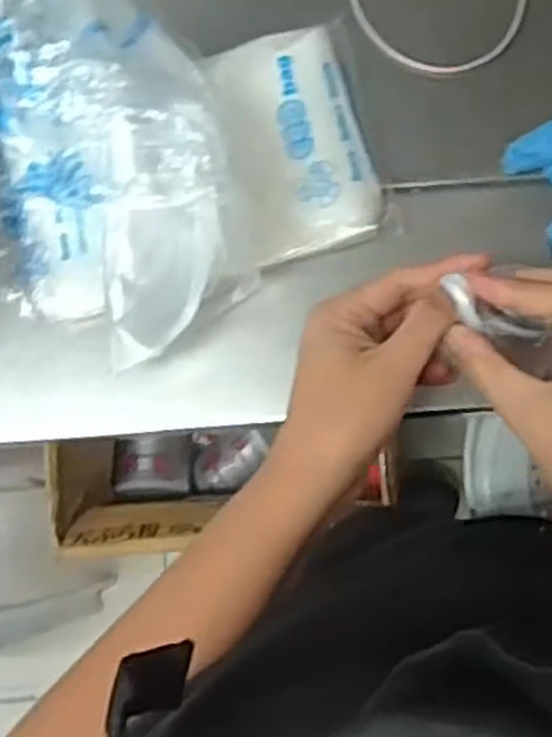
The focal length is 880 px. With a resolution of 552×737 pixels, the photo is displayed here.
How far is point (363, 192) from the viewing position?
534mm

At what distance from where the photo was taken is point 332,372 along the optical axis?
40.2 centimetres

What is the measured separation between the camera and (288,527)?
1.279ft

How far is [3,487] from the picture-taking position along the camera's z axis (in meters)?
1.432

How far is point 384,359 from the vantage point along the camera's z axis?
39.9cm

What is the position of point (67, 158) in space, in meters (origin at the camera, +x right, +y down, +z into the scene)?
(-0.115, -0.121, 0.510)

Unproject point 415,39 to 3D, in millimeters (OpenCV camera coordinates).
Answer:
(99, -232, 592)

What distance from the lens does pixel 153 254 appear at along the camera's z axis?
51.2cm

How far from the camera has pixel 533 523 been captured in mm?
429

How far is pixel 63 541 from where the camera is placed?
3.270ft

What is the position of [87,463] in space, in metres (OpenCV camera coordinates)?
(-0.205, 0.102, 1.041)

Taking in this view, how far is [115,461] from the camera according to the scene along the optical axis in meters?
1.123
